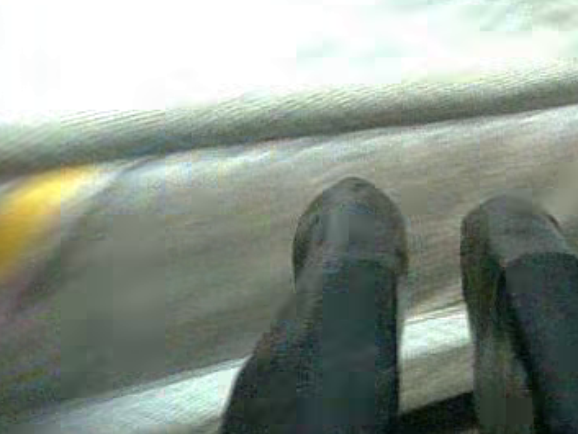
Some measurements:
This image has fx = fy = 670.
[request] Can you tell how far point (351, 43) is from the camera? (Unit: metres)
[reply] ~0.152 meters.
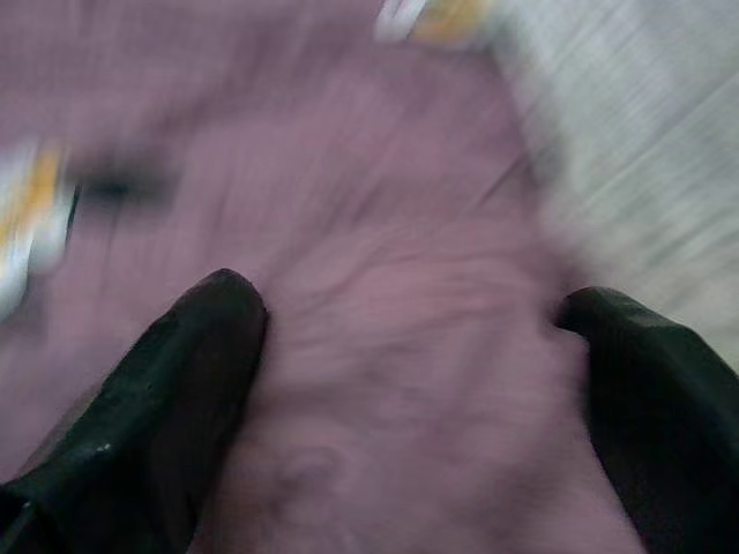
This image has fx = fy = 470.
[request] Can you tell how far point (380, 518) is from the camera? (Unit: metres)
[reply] ~0.070 meters.
